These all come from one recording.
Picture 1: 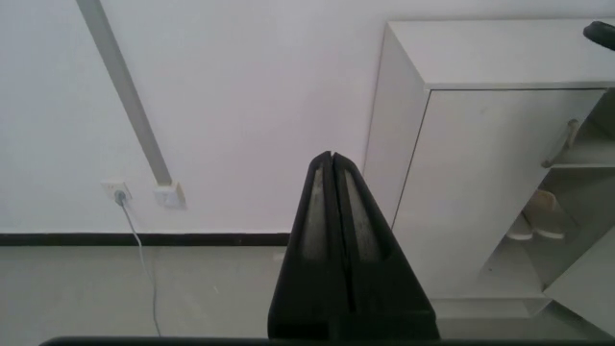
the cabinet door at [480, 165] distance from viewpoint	55.7 centimeters
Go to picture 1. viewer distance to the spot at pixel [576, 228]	84.8 centimeters
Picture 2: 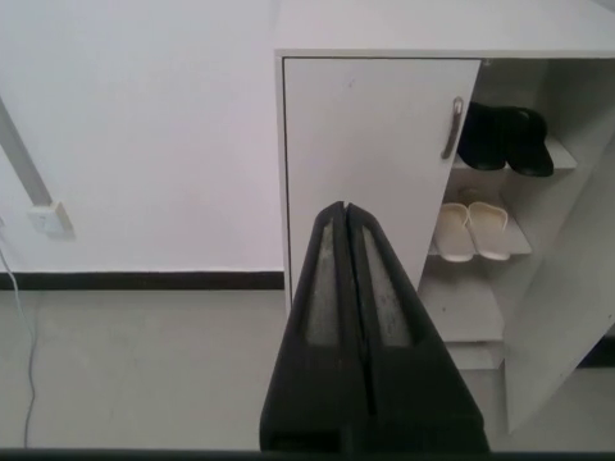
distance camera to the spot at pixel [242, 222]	114.0 centimeters
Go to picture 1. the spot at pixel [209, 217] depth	113.2 centimeters
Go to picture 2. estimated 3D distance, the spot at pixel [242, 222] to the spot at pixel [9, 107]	57.8 centimeters
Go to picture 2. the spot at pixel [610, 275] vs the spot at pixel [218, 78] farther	the spot at pixel [218, 78]
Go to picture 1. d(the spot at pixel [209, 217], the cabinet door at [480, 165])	89.0 centimeters
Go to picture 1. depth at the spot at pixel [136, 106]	81.1 centimeters
